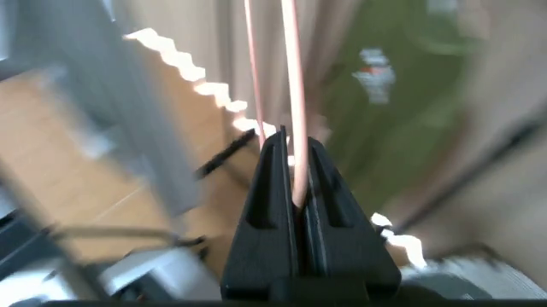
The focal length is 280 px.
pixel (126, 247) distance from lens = 104.3 centimeters
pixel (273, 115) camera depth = 121.8 centimeters
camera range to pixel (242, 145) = 131.4 centimeters
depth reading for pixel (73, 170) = 119.8 centimeters
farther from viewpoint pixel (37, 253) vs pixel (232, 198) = pixel (232, 198)
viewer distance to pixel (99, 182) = 117.5 centimeters
